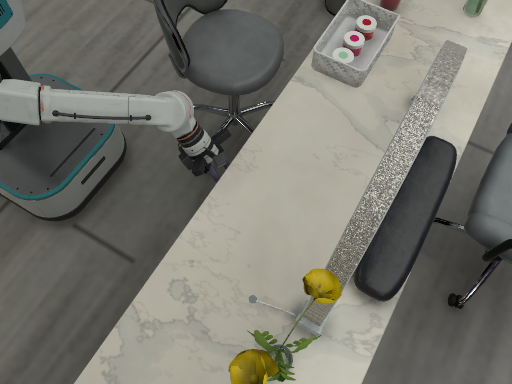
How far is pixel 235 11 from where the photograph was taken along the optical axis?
1.668m

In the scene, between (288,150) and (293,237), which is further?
(288,150)

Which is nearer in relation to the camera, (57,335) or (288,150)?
(288,150)

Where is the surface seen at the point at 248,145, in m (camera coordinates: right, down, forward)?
(-0.019, -0.116, 1.119)

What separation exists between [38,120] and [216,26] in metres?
0.913

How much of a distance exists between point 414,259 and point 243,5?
191.9 cm

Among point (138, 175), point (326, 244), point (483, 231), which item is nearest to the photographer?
point (326, 244)

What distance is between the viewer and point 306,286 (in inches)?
25.41

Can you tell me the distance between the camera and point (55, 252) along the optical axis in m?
1.781

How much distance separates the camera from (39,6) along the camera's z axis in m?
2.409

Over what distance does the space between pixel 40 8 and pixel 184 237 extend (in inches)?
79.66

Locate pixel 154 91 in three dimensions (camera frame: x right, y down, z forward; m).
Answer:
(-0.486, -0.481, 2.156)

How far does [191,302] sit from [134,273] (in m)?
0.878

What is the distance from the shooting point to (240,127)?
2.066 meters

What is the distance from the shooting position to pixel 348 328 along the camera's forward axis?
92.0 centimetres

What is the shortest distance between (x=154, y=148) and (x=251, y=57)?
680 mm

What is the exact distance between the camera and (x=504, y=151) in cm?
144.9

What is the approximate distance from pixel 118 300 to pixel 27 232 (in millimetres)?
488

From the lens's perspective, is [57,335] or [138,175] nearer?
[57,335]

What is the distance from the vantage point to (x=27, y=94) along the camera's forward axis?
0.870 metres

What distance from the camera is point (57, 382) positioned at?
156.5cm

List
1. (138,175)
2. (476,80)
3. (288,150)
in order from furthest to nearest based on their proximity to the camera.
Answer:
(138,175)
(476,80)
(288,150)

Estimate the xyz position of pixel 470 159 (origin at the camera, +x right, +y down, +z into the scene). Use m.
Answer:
(0.954, -0.144, 2.003)
